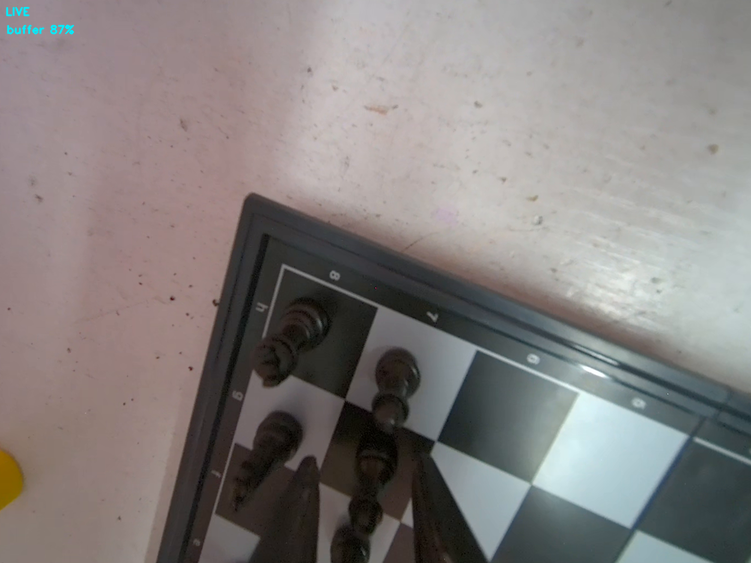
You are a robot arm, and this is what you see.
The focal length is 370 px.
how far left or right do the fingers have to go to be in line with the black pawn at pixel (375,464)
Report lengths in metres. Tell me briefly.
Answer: Just about 0.004 m right.
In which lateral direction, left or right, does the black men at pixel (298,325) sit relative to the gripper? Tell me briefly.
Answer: Left.
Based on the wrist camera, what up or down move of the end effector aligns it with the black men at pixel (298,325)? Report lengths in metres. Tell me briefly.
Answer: Roughly 0.034 m up.
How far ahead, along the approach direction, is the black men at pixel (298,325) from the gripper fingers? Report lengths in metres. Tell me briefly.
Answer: About 0.019 m along the axis.
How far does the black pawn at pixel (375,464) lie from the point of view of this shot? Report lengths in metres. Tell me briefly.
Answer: About 0.101 m.
